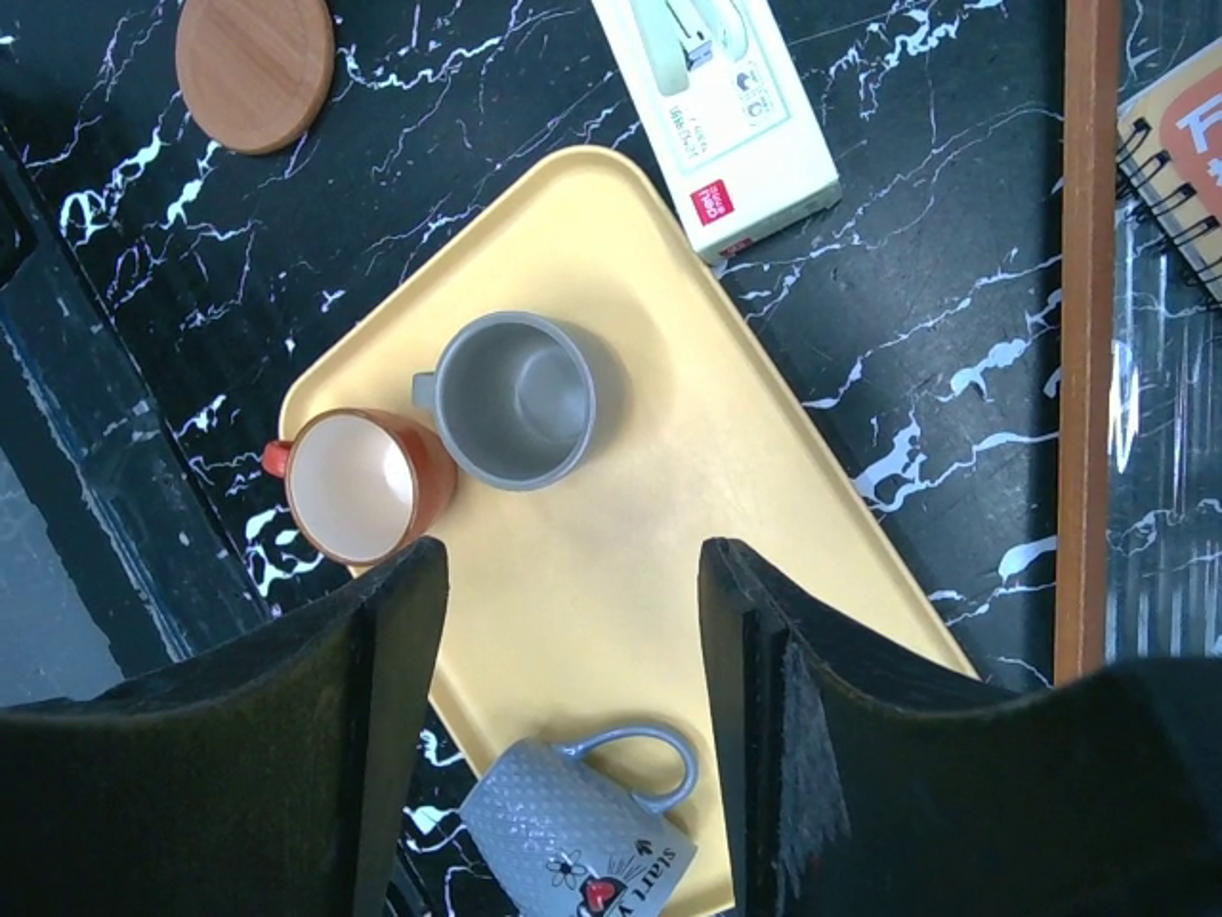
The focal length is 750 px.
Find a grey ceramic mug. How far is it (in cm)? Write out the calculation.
Pixel: (579, 845)
Edge pixels: (464, 821), (669, 821)
Span in the image = 669 - 464 = 205 px
Physical span ≈ 8.6 cm
Depth = focal length × physical span / span in the image = 750 × 8.6 / 205 = 31.5 cm
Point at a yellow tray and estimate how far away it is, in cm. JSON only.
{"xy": [569, 639], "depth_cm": 34.2}
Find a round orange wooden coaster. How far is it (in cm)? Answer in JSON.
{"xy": [256, 58], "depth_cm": 34.8}
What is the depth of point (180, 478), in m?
0.41
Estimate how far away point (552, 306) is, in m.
0.32
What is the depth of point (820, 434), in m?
0.28
